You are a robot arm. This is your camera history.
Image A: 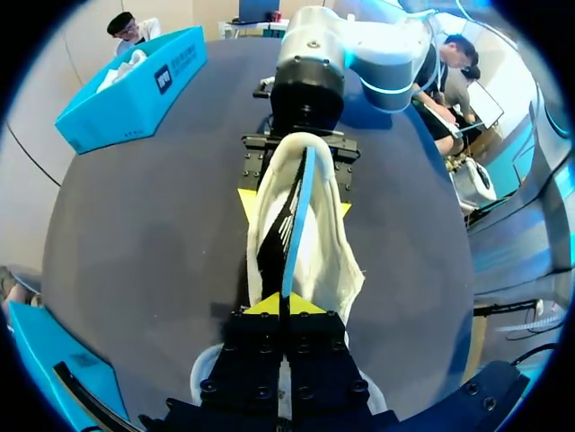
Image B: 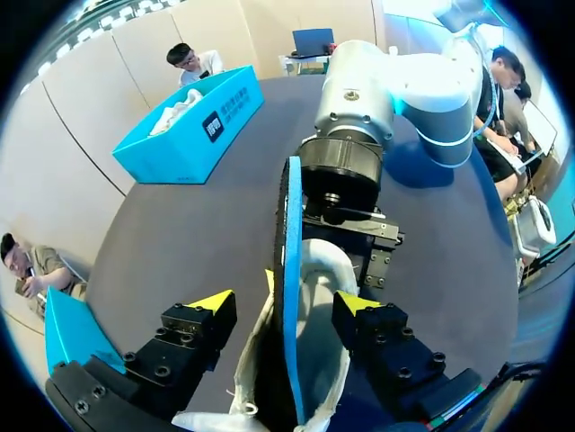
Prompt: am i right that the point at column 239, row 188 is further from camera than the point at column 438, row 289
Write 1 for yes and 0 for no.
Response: 1

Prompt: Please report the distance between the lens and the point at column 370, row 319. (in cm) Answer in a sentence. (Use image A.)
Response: The camera is separated from the point at column 370, row 319 by 19.9cm.

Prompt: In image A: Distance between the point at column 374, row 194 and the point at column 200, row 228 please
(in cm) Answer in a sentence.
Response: The distance of the point at column 374, row 194 from the point at column 200, row 228 is about 24.8cm.

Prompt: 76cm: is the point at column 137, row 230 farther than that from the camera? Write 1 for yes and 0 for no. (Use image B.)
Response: 0

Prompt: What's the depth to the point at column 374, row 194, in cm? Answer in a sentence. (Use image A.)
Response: By my estimate, the point at column 374, row 194 is 26.4cm from the camera.

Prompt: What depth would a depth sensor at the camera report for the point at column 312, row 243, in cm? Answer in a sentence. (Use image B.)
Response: The z-distance from the camera to the point at column 312, row 243 is 11.7cm.

